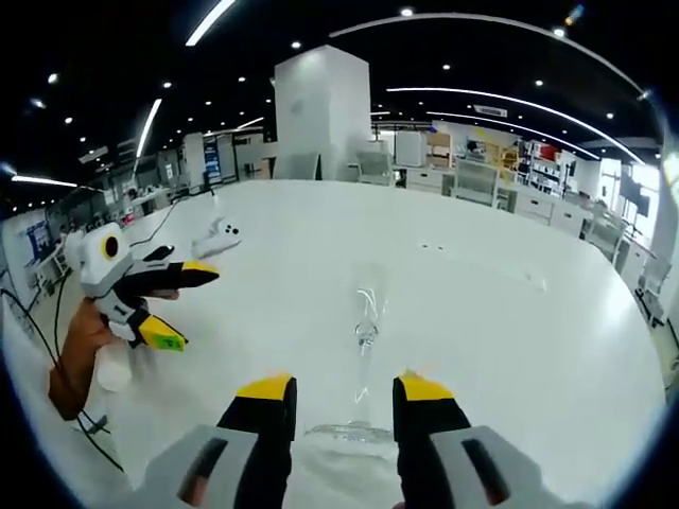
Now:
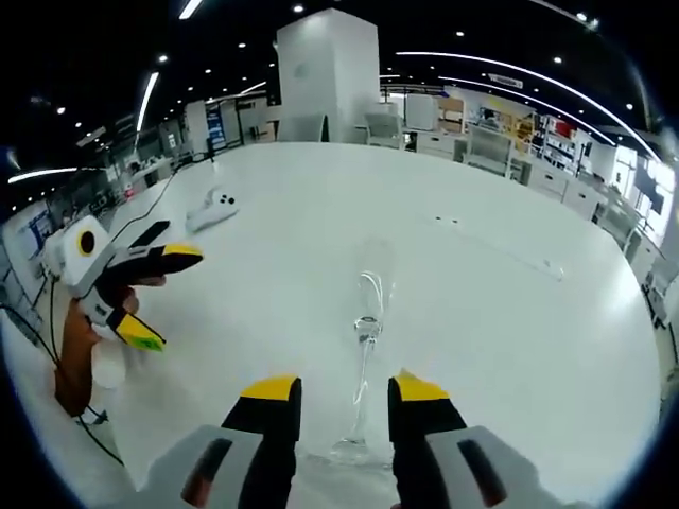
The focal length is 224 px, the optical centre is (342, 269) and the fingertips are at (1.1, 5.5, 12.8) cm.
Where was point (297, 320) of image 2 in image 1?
[300, 331]
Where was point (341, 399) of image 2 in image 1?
[342, 397]
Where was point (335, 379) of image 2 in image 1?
[338, 377]
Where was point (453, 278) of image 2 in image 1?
[441, 293]
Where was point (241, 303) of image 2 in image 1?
[247, 318]
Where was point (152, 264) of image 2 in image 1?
[170, 277]
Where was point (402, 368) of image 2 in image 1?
[407, 368]
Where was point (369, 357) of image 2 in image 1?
[367, 358]
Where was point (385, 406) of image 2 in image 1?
[390, 405]
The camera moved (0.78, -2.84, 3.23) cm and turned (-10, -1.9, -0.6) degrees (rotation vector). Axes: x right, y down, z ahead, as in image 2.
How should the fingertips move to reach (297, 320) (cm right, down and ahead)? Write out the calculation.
In image 1: (300, 331)
Lens distortion: small
Without the rotation = (300, 331) rotated by (10, 1.9, 0.6) degrees = (308, 290)
Shift in y = 290 - 320 = -30 px
Pixels from centre = 290 - 269 = 21 px
Depth = (focal length * move down - pixels from centre * move ahead) / shift = (224 * (-2.84) - 21 * 3.23) / (-30) = (-636.16 - 67.83) / (-30) = -703.99 / (-30) = 23.5 cm
Right of the camera ≈ -4.8 cm
Down from the camera ≈ 5.5 cm
Offset = (right, down, depth) - fingertips = (-4.8, 5.5, 23.5) - (1.1, 5.5, 12.8) = (-5.9, 0.0, 10.7) cm
Is that point where the fingertips would close? no
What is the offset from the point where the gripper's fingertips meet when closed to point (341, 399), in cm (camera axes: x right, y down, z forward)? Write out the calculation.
In image 1: (342, 397)
Lens distortion: noticeable, but triangulation still works here
Without the rotation = (342, 397) rotated by (10, 1.9, 0.6) degrees = (348, 349)
Shift in y = 349 - 399 = -50 px
Pixels from centre = 349 - 269 = 80 px
Depth = (focal length * move down - pixels from centre * move ahead) / shift = (224 * (-2.84) - 80 * 3.23) / (-50) = (-636.16 - 258.4) / (-50) = -894.56 / (-50) = 17.9 cm
Right of the camera ≈ -0.1 cm
Down from the camera ≈ 11.7 cm
Offset = (right, down, depth) - fingertips = (-0.1, 11.7, 17.9) - (1.1, 5.5, 12.8) = (-1.2, 6.2, 5.1) cm
Is that point where the fingertips would close? no
